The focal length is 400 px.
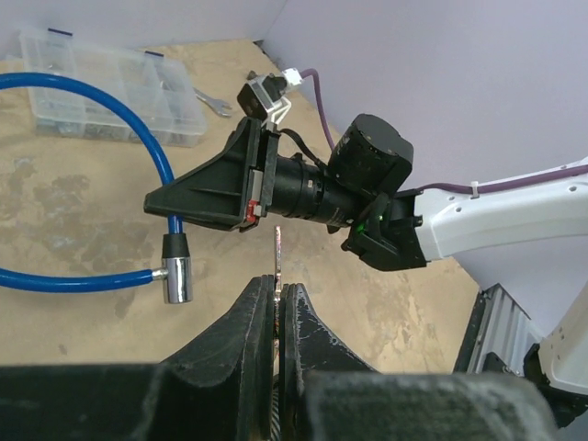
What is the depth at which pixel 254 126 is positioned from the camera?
1.197 feet

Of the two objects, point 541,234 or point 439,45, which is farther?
point 439,45

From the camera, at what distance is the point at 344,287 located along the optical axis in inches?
22.68

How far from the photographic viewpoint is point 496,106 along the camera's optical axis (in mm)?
690

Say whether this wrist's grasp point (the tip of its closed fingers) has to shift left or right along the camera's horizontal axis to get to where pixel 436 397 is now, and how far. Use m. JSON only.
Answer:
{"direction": "right", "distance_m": 0.017}

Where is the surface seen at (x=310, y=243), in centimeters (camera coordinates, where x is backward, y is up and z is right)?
(-59.0, -3.3, 2.4)

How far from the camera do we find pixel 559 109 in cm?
64.3

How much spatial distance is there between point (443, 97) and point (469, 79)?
0.180ft

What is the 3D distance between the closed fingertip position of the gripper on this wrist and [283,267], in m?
0.388

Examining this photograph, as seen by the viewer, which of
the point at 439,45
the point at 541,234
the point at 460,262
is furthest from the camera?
the point at 460,262

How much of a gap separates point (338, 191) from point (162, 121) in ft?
0.849

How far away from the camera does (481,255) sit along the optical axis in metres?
0.821

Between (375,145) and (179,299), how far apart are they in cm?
21.4

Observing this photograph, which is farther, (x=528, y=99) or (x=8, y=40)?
(x=528, y=99)

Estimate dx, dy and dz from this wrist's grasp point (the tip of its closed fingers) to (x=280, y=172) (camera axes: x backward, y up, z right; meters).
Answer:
(-0.224, 0.070, -0.007)

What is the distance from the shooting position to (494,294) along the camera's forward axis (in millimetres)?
799

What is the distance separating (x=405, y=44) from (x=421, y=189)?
444 mm

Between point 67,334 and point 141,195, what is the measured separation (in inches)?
7.18

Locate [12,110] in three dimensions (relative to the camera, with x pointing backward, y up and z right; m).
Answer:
(-0.444, 0.123, -0.315)

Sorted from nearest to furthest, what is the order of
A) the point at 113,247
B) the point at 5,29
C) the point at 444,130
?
the point at 113,247 < the point at 5,29 < the point at 444,130

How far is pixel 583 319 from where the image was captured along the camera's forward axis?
42.9cm

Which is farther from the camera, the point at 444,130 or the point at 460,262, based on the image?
the point at 460,262

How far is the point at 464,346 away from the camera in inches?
25.79

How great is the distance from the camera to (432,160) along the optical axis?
79.0 centimetres

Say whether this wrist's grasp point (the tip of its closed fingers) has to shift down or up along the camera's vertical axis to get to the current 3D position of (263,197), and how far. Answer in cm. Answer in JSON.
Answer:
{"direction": "up", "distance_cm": 4.5}

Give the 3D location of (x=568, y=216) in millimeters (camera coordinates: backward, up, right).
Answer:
(-340, 4, 240)

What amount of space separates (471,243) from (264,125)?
0.232m
